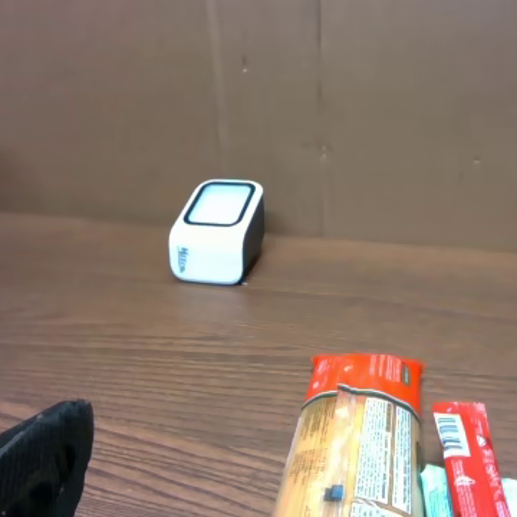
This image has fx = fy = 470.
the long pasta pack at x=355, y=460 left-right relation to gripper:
right
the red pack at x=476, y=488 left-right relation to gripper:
right
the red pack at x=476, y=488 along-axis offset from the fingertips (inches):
3.9
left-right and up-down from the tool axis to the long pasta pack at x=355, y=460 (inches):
0.8 right, then 5.7 down
